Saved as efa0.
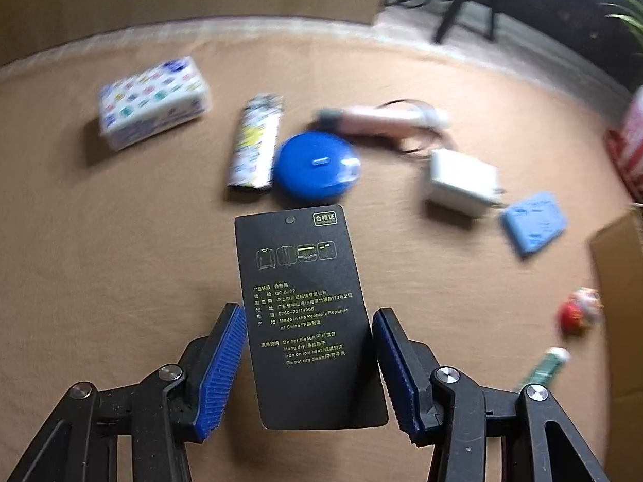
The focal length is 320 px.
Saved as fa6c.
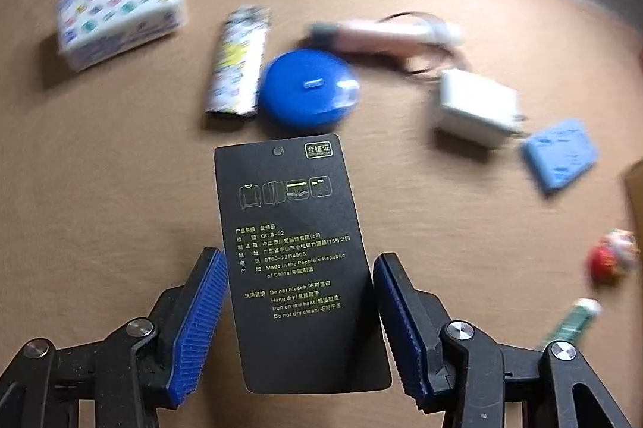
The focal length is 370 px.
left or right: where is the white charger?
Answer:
right
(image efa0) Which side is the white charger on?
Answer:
right
